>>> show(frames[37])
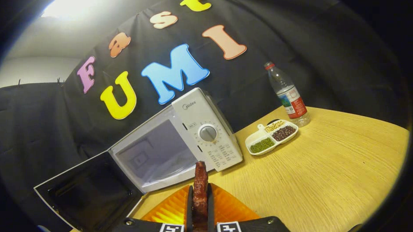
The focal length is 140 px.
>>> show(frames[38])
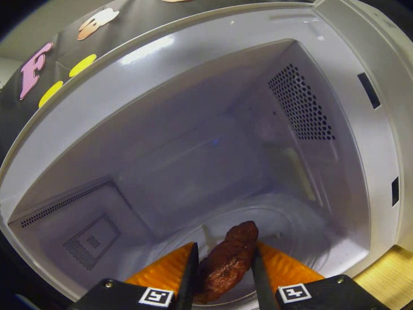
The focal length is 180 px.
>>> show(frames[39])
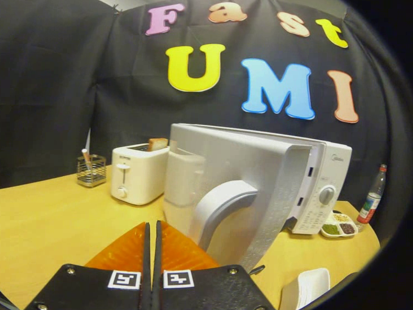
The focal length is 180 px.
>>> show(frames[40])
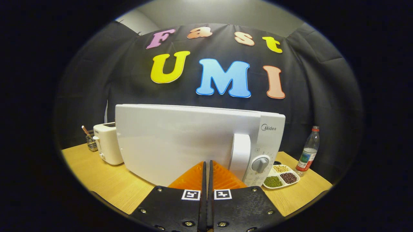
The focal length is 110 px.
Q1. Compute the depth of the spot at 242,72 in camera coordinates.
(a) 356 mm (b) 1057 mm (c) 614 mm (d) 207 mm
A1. (c)

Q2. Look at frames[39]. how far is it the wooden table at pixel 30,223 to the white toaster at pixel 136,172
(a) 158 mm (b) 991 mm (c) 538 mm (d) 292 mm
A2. (d)

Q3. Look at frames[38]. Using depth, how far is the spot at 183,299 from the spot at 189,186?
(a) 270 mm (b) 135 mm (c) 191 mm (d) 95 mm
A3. (a)

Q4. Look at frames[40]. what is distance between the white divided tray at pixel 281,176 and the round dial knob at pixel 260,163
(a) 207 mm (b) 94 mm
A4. (a)

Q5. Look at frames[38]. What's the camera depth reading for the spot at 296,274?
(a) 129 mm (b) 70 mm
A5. (b)

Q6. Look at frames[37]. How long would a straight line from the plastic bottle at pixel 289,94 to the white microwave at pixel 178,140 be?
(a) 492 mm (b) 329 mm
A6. (b)

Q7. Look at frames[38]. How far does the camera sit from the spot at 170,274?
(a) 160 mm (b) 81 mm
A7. (b)

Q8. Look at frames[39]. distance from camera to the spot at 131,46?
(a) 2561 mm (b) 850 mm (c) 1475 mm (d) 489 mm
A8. (b)

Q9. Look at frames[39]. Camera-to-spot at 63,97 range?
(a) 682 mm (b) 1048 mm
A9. (a)

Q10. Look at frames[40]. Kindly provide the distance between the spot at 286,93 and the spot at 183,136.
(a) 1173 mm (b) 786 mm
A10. (b)

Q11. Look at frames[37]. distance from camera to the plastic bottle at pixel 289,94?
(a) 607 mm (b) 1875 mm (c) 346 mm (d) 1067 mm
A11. (c)

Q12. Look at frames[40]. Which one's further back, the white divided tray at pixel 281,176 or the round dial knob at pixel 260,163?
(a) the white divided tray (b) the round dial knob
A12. (a)

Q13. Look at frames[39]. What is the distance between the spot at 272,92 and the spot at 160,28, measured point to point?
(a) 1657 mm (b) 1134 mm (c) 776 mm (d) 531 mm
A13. (c)

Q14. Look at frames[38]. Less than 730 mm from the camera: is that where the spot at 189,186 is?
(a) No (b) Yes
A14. (b)

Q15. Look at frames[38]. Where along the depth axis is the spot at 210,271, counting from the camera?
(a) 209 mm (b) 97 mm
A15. (b)

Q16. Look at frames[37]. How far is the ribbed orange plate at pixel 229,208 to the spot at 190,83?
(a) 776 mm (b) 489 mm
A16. (a)

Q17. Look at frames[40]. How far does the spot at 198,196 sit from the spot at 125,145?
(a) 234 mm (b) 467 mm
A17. (a)

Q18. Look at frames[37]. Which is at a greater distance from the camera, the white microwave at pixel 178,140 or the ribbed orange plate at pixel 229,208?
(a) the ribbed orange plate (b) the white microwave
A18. (b)

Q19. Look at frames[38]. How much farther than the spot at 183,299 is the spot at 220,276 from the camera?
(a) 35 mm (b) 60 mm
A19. (a)

